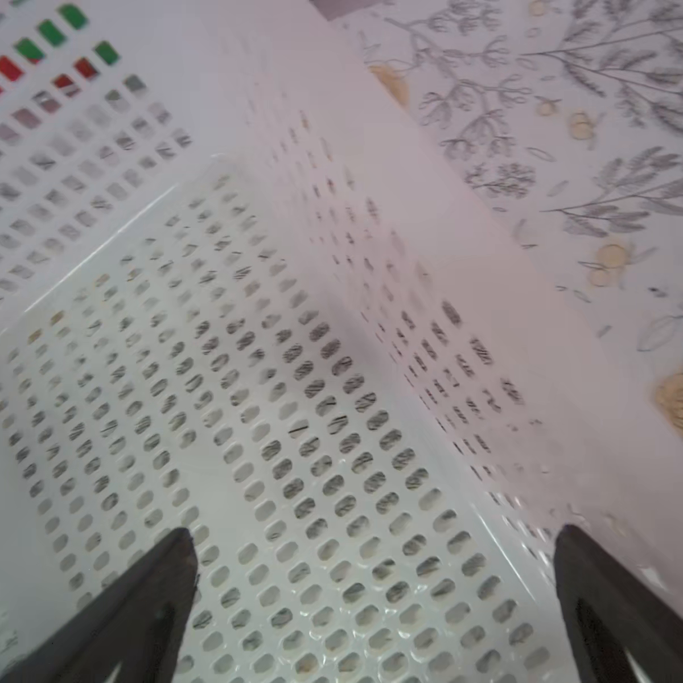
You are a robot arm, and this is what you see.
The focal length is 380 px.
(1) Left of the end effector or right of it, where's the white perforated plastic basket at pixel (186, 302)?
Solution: Left for the white perforated plastic basket at pixel (186, 302).
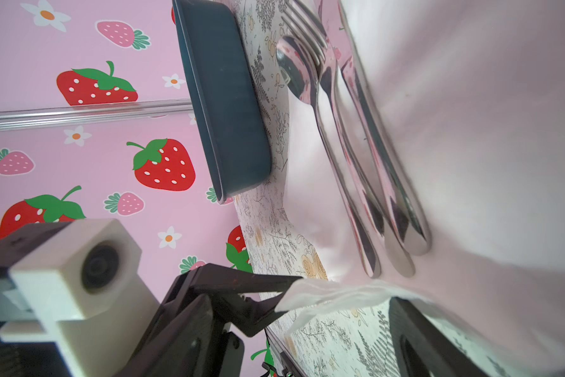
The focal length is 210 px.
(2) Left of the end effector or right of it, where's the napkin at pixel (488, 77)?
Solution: Right for the napkin at pixel (488, 77).
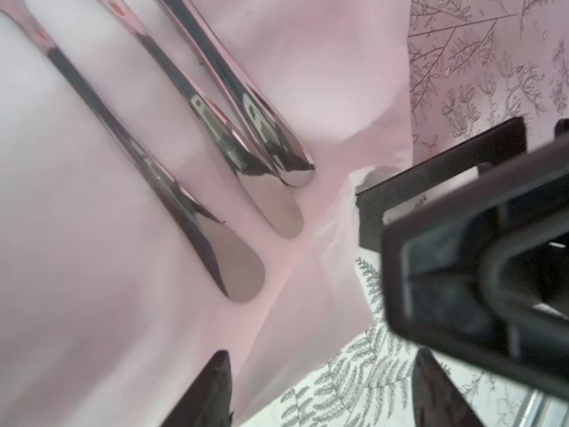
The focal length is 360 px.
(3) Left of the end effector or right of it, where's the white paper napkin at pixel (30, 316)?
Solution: Left for the white paper napkin at pixel (30, 316).
